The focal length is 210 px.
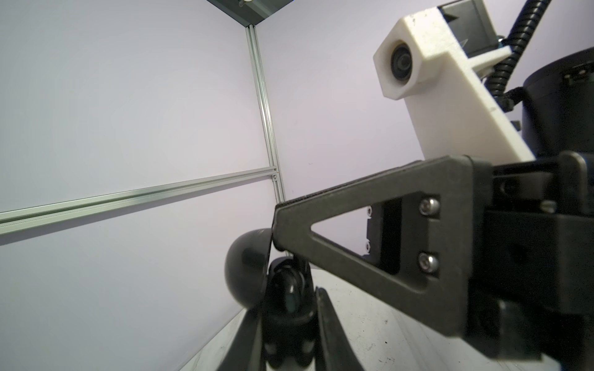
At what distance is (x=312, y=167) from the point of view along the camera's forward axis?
32.73 inches

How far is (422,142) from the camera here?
13.0 cm

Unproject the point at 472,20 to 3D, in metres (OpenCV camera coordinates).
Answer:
(0.089, -0.075, 0.102)

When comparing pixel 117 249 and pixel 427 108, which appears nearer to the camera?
pixel 427 108

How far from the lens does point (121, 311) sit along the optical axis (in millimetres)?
420

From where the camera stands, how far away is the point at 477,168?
8.0 centimetres

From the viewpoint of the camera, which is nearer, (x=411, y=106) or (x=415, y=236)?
(x=415, y=236)

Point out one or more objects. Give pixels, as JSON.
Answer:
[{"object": "black charging case", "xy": [247, 266]}]

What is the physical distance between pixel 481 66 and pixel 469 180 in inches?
2.46

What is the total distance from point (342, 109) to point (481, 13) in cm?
66.0

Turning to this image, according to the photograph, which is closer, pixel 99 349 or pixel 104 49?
pixel 99 349

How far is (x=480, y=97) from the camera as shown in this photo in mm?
93

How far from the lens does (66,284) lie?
35.9 centimetres

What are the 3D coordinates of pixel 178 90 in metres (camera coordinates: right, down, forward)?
(-0.306, -0.233, 0.560)

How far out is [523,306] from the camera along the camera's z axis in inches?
2.75

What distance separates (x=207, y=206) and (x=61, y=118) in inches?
13.26

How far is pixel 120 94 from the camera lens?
0.446 m

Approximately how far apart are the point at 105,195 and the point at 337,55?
74.1 centimetres
